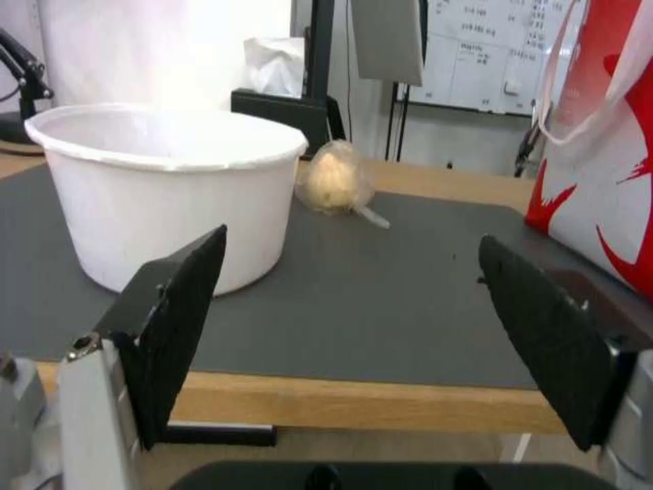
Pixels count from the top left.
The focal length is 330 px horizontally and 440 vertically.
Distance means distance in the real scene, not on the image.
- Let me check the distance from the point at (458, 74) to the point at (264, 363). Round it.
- ~3.00 meters
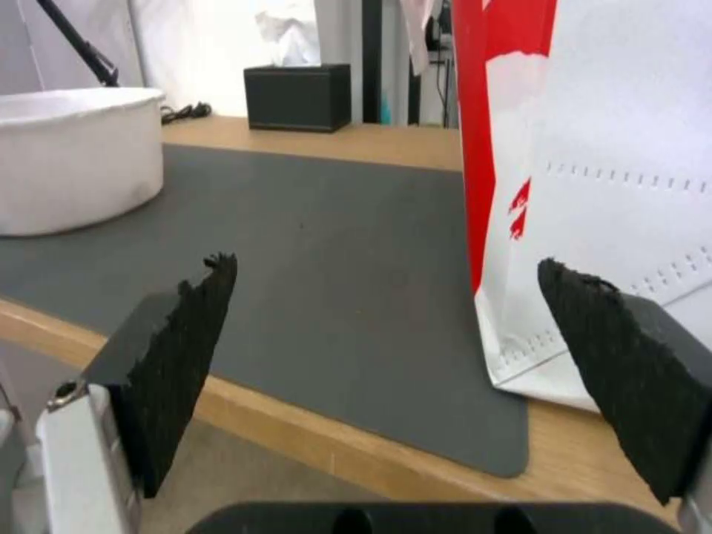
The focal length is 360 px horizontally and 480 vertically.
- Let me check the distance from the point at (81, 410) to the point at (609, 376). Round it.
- ~0.12 meters
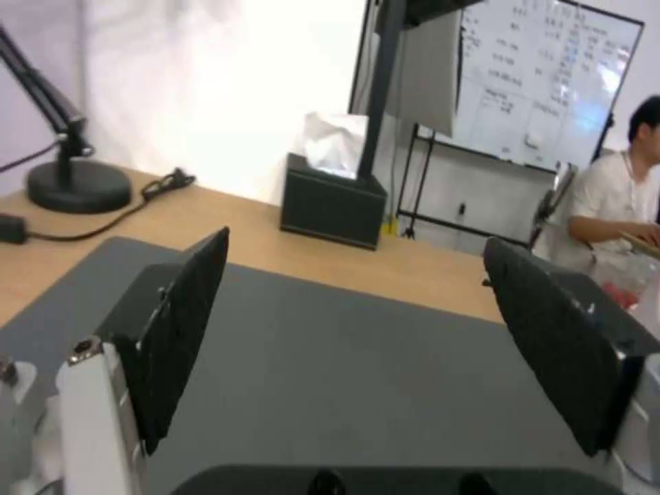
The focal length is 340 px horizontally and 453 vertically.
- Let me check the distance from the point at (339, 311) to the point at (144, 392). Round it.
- ~0.41 meters
